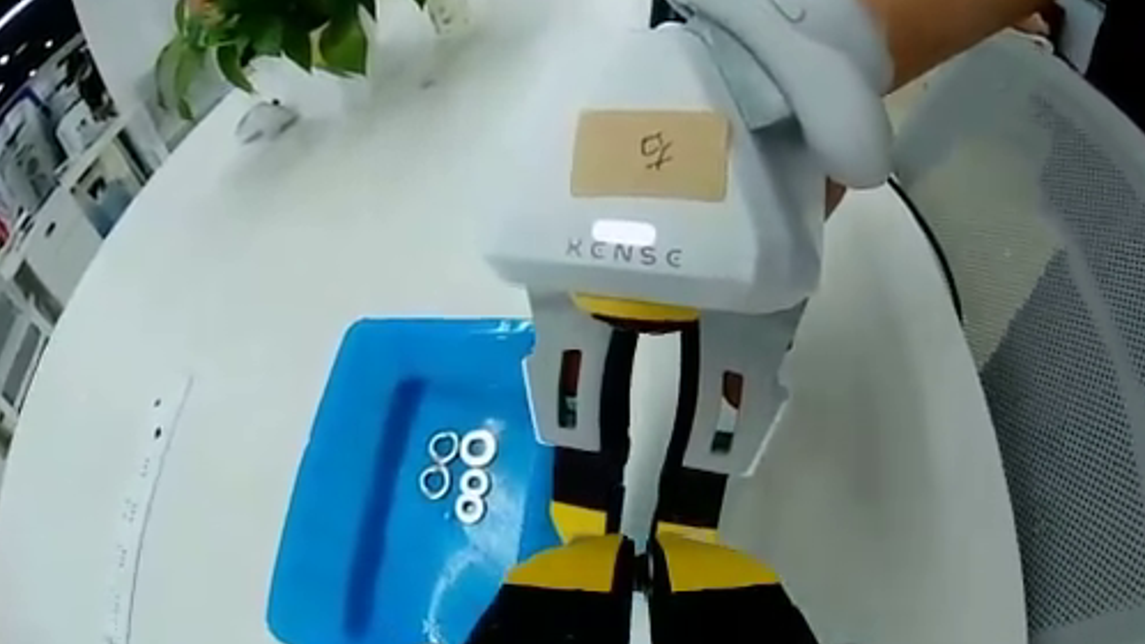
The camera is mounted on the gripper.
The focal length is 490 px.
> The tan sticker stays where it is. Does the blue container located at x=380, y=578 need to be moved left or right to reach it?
Right
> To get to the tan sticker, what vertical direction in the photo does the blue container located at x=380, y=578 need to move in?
Up
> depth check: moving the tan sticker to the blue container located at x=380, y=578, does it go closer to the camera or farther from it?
Farther
